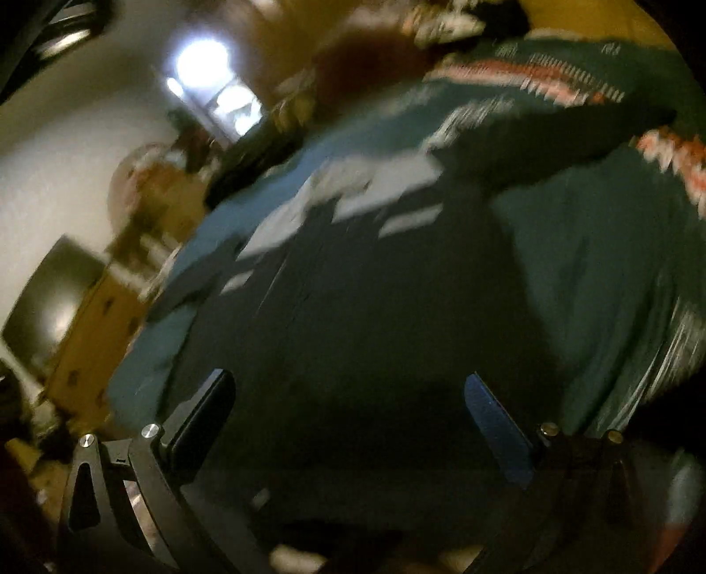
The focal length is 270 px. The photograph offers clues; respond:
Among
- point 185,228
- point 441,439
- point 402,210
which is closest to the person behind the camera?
point 441,439

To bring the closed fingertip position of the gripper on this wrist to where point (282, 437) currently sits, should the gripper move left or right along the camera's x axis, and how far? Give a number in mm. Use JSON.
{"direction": "left", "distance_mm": 57}

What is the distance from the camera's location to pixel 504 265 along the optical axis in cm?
19.3

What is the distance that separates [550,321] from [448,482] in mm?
119

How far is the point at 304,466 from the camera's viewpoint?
17.2 centimetres

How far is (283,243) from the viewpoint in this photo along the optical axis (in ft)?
1.37

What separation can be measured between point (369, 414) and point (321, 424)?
4.0cm

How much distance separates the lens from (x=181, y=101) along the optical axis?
1.75 meters

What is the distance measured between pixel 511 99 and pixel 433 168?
259 millimetres

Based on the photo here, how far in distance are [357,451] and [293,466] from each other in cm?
5.6

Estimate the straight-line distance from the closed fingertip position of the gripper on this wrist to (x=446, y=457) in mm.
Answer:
79

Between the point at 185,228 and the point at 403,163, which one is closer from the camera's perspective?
the point at 403,163

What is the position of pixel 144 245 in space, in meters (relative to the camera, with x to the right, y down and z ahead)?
(-1.442, -0.350, 1.478)

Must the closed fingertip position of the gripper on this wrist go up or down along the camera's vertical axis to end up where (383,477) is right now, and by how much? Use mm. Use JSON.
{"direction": "down", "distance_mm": 76}

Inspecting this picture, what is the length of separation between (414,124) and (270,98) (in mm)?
1699

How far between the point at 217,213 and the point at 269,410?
91.8 centimetres

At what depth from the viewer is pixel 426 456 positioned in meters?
0.14

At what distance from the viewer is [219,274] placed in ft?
1.62

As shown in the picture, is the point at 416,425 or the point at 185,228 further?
the point at 185,228

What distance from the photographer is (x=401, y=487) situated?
132 millimetres

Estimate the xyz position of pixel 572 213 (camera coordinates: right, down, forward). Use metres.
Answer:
(0.198, -0.073, 0.175)

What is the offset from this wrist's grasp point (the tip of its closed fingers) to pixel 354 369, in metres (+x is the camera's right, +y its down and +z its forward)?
(0.002, 0.020, 0.078)

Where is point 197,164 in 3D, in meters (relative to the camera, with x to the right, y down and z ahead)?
(-1.254, -1.067, 1.779)

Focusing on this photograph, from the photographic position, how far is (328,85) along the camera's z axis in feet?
3.74

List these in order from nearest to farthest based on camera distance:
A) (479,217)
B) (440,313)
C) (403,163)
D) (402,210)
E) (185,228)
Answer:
(440,313) → (479,217) → (402,210) → (403,163) → (185,228)

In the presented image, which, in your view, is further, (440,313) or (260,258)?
(260,258)

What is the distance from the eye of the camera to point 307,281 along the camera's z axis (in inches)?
12.36
